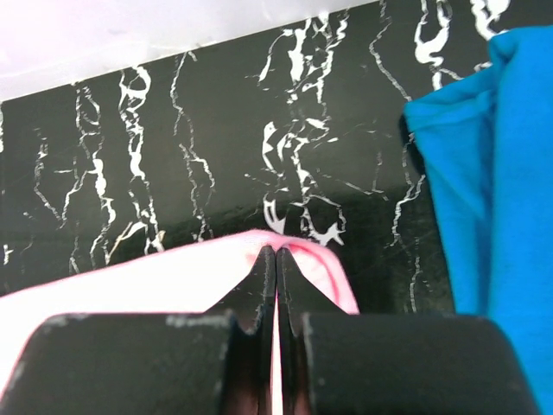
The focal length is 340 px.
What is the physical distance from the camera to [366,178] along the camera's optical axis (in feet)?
0.72

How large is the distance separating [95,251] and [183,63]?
0.16 meters

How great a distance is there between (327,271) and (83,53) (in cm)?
23.2

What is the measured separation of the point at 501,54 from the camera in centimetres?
16.2

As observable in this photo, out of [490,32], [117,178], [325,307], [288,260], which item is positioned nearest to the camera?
[325,307]

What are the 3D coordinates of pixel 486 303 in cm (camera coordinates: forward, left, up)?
(17.9, -11.0, -4.9)

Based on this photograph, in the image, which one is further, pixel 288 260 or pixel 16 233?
pixel 16 233

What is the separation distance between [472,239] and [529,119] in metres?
0.07

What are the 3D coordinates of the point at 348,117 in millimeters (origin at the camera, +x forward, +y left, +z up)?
(226, -46, 63)

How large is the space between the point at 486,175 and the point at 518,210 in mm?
30

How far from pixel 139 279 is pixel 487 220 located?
0.22 meters

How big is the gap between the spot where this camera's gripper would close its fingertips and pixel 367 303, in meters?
0.09

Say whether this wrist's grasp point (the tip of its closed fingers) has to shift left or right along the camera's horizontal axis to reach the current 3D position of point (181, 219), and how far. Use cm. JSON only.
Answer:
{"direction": "left", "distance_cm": 7.0}

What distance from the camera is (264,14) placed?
23.1 cm

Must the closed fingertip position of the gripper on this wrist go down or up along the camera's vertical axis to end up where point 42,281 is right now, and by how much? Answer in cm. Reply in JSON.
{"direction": "down", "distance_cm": 3.6}

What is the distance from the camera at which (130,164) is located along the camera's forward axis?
257mm

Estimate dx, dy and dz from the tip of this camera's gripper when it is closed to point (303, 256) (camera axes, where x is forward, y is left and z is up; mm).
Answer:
(55, -16, -8)

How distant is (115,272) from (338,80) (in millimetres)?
203

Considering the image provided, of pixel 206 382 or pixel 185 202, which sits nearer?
pixel 206 382

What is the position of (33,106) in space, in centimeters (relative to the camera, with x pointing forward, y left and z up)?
(28.2, 20.8, 8.8)

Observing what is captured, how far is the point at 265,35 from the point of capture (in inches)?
9.62

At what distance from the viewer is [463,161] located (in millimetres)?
189

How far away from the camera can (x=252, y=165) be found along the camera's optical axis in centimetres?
23.7

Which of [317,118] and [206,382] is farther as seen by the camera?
[317,118]

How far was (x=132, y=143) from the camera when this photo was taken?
258 mm

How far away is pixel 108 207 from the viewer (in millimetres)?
257

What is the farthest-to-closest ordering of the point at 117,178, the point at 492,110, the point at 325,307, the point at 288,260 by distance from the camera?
1. the point at 117,178
2. the point at 492,110
3. the point at 288,260
4. the point at 325,307
